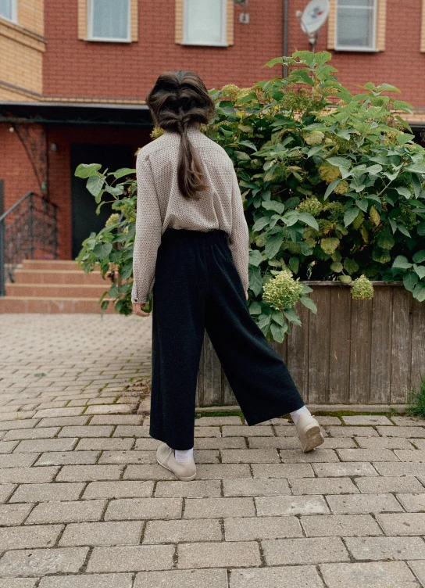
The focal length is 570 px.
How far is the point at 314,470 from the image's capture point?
270 cm

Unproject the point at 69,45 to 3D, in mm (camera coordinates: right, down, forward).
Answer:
(-2842, -4917, 11375)

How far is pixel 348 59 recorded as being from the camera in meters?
11.5

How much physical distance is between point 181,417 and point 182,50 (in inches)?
409

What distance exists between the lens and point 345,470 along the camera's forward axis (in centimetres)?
269

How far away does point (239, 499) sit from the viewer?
241cm

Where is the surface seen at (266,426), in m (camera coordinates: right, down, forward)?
(0.31, 0.76, 3.29)

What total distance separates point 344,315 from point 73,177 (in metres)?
9.63

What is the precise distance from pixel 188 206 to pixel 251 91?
1591 millimetres

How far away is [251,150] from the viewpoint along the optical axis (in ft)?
12.5

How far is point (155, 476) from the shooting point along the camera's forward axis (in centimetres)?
265

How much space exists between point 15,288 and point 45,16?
558 cm

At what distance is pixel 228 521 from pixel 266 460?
2.01ft

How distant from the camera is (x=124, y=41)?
37.3 ft

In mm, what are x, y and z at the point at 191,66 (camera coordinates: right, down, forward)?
(-431, -4564, 11500)

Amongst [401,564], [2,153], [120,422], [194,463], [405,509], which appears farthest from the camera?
[2,153]

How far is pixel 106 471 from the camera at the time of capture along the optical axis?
8.91 ft

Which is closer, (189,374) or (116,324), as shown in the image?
(189,374)

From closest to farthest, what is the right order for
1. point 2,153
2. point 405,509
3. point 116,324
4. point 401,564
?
point 401,564, point 405,509, point 116,324, point 2,153

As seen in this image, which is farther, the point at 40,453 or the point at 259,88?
the point at 259,88

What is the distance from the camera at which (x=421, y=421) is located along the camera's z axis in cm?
336

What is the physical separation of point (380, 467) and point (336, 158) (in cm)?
171

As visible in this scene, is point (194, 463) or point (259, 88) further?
point (259, 88)
